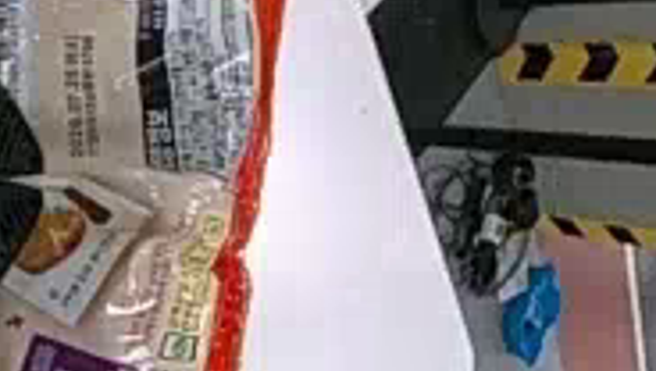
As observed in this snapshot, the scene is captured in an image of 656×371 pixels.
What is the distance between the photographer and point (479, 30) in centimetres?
227.4

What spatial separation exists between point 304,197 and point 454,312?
24.6cm

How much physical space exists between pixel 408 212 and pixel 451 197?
1.72 metres

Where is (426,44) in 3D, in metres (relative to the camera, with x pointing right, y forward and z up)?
(0.258, 2.079, 0.376)

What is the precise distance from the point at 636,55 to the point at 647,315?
2.53m

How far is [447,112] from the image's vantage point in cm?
222.2

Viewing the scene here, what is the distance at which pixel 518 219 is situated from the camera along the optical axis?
2539mm

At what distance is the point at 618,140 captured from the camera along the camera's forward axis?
4.836 feet

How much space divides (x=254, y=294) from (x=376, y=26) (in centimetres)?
150.5

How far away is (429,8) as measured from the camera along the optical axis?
2079mm

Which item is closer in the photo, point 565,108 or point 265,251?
point 265,251

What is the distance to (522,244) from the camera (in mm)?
2583

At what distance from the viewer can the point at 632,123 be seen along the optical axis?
229.6cm

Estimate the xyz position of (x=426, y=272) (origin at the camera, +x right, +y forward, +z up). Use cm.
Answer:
(7.6, 61.8, -6.9)

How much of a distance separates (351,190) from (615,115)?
1982 millimetres

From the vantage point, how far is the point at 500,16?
233.1 centimetres

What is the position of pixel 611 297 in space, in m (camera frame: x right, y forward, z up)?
(1.335, 3.739, -0.532)

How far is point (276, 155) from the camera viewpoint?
0.45m

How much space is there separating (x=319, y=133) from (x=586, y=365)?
11.130 feet
